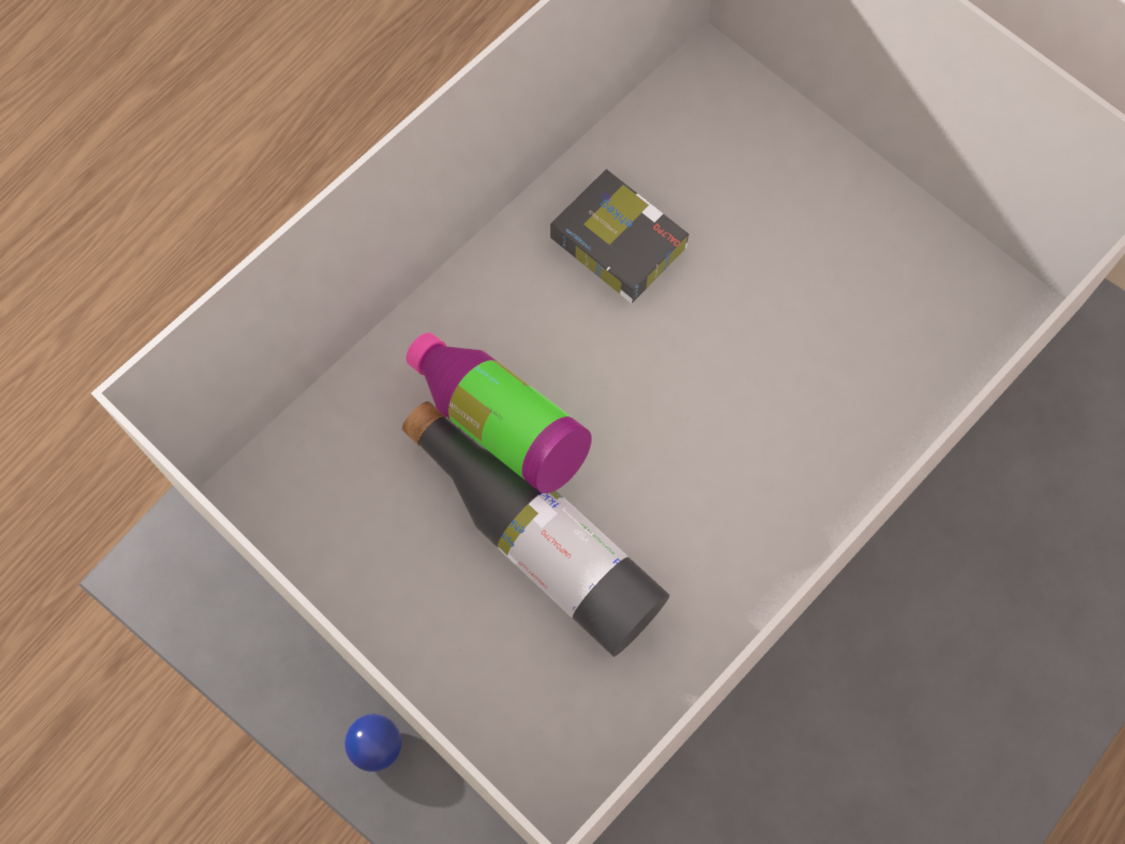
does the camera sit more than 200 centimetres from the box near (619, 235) no
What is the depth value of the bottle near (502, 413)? 98.9 centimetres
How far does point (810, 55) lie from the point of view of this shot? 113.5 centimetres
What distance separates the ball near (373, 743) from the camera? 96.8 centimetres
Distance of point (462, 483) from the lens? 102.4 centimetres
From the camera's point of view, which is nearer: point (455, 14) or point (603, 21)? point (603, 21)
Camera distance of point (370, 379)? 109.9 centimetres
